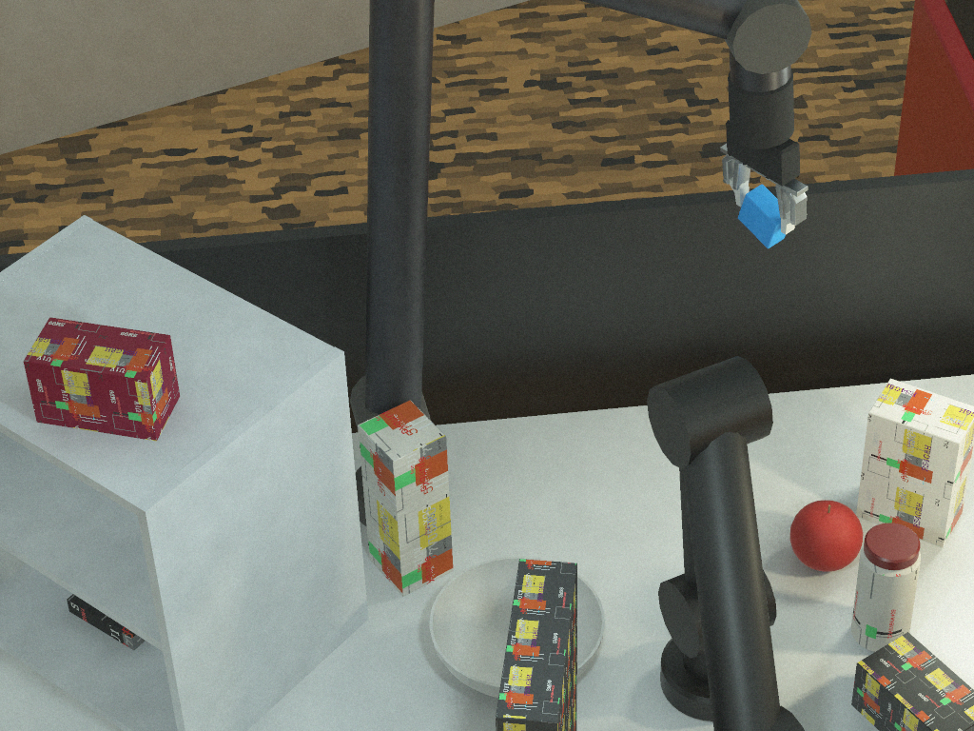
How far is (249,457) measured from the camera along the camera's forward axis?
2069 mm

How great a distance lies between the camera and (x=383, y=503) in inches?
92.00

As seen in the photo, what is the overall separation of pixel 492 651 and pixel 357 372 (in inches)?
17.16

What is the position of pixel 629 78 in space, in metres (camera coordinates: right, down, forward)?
(0.299, -0.603, 4.674)

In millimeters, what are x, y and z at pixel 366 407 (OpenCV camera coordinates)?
(-130, 46, 2396)

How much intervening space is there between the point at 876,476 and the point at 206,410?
30.47 inches

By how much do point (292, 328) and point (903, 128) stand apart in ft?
5.74

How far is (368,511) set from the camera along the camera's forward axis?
2.38 meters

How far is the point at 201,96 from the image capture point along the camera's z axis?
466.5cm

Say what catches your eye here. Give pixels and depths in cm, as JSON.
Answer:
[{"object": "block", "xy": [762, 216], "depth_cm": 233.2}, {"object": "box", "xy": [102, 378], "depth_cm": 200.1}]

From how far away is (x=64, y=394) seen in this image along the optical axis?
6.653ft

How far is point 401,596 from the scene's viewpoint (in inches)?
94.59

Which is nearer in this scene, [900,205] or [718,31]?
[718,31]

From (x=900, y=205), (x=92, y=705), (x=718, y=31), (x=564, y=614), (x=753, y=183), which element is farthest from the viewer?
(x=753, y=183)

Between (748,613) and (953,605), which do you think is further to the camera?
(953,605)

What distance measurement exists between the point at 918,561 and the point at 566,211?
0.57m

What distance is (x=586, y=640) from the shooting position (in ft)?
7.61

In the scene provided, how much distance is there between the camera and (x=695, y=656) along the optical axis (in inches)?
86.43
